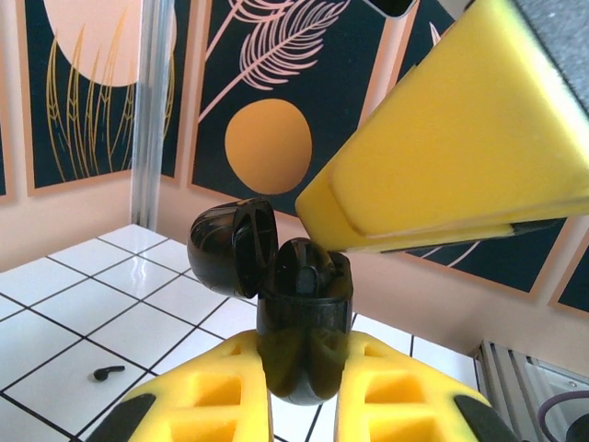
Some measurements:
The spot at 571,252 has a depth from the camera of 22.1 in.
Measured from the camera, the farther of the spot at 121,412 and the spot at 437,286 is the spot at 437,286.
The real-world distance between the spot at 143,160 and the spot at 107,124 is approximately 4.4 in.
